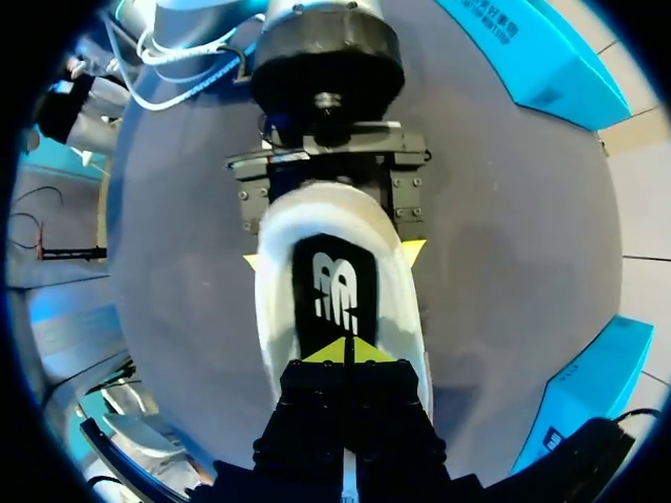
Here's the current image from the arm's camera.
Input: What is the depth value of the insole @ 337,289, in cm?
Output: 14.8 cm
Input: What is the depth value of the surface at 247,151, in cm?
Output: 18.3 cm
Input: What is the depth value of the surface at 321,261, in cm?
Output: 14.6 cm
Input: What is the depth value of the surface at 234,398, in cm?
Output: 19.4 cm
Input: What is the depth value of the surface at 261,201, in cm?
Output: 12.9 cm
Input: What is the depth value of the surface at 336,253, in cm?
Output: 14.5 cm
